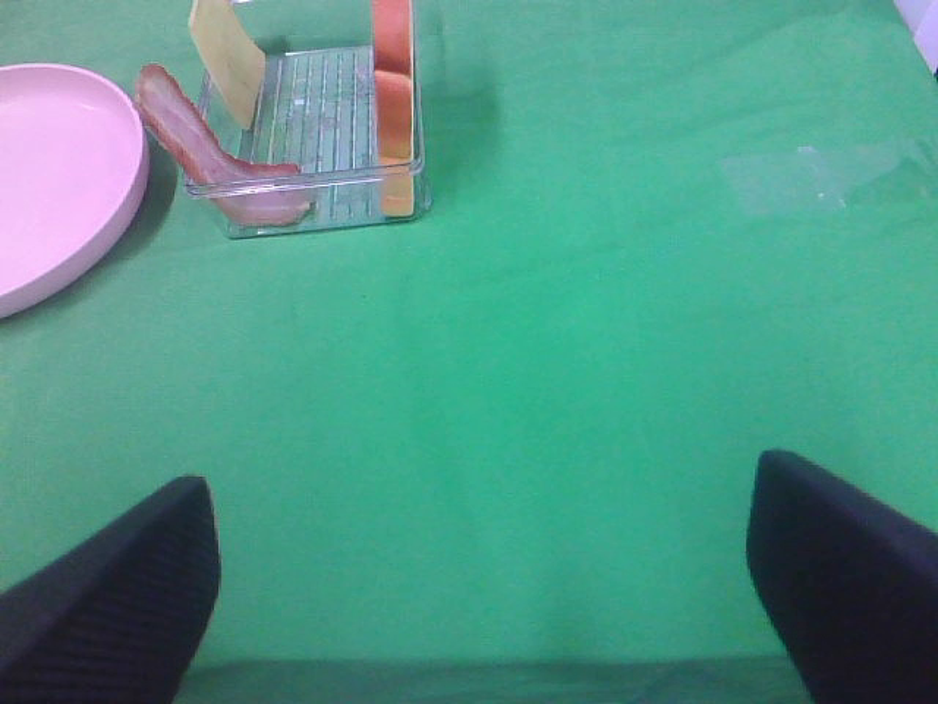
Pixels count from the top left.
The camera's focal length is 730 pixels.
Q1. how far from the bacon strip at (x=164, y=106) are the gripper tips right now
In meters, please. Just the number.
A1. 0.341

